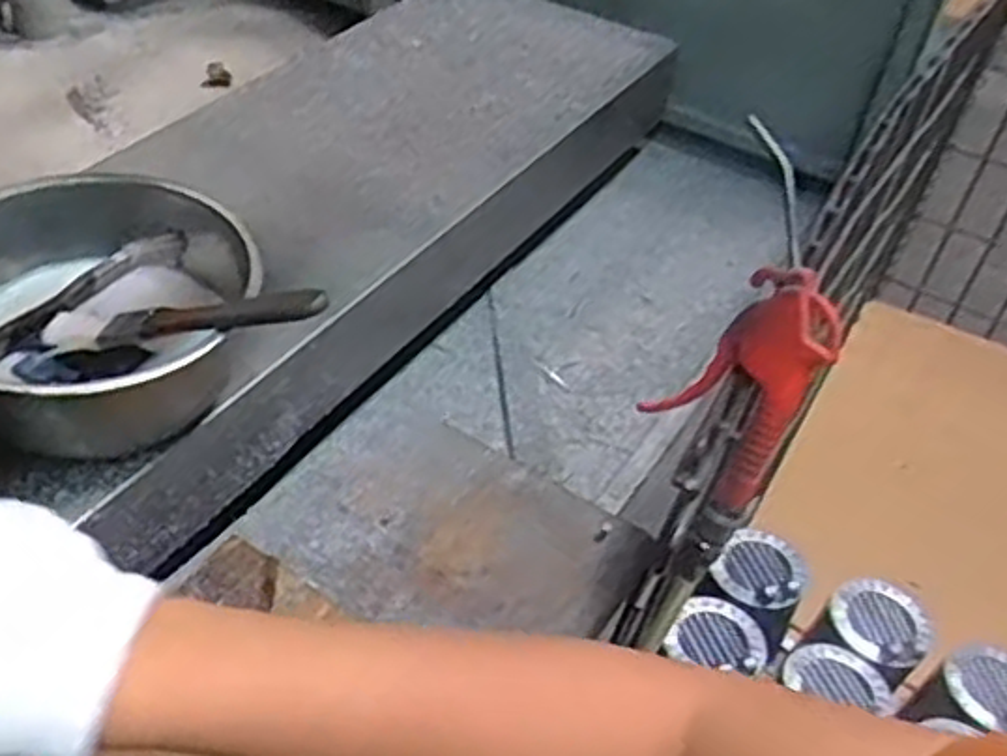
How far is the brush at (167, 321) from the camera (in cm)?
56.2
